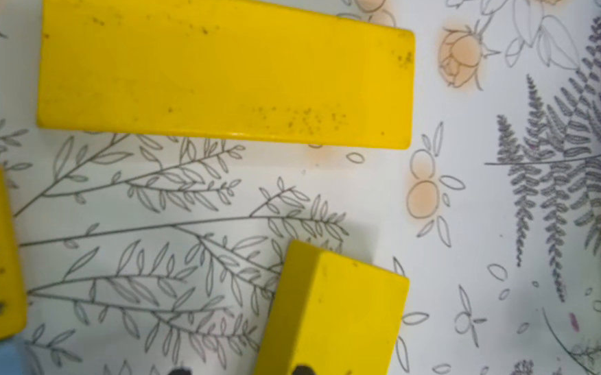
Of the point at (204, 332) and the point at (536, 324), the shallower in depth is the point at (204, 332).
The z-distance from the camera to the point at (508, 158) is 169 mm.
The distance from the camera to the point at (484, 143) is 162 mm.
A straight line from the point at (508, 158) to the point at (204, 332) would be 115 mm long.
